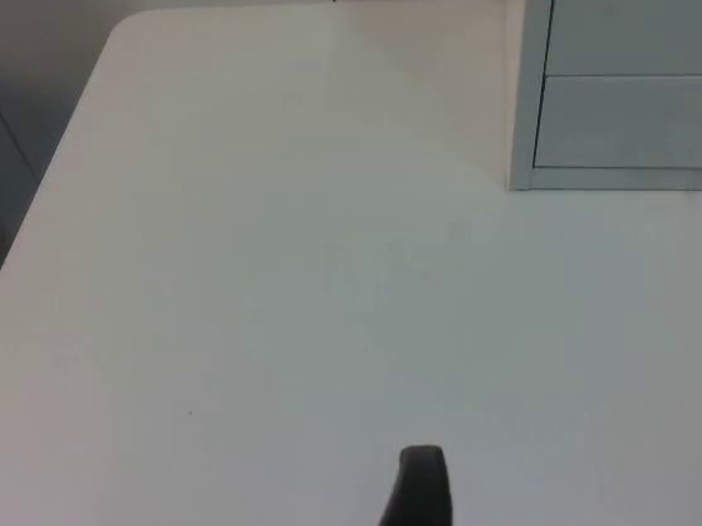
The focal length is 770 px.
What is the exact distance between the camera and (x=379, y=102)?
65.9 centimetres

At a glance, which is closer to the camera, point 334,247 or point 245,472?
point 245,472

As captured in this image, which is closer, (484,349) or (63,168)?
(484,349)

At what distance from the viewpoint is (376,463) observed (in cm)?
43.3

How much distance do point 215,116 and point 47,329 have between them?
23.9 cm

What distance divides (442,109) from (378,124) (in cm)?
5.5

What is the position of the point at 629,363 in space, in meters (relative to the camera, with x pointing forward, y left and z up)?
(0.462, -0.168, -0.061)

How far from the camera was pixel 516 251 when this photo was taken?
53.1 cm

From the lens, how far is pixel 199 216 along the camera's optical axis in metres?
0.58

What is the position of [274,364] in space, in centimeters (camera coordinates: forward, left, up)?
(48.6, 4.8, -6.4)

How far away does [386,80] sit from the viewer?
2.222ft

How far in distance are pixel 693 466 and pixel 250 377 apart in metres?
0.26

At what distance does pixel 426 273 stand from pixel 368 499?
16.8 centimetres

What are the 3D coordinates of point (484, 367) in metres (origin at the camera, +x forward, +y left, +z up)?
(0.470, -0.082, -0.064)

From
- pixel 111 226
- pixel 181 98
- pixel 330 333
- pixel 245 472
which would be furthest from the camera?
pixel 181 98

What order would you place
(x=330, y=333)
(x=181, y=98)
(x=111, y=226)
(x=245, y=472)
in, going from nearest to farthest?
(x=245, y=472) → (x=330, y=333) → (x=111, y=226) → (x=181, y=98)

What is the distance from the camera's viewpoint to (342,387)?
47.0 cm

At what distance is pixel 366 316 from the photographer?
1.657 ft

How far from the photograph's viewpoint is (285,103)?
0.67m

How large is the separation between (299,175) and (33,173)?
52.9 cm

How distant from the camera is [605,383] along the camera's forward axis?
1.490 feet

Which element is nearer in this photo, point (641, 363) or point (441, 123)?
point (641, 363)

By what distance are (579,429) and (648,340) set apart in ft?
0.26
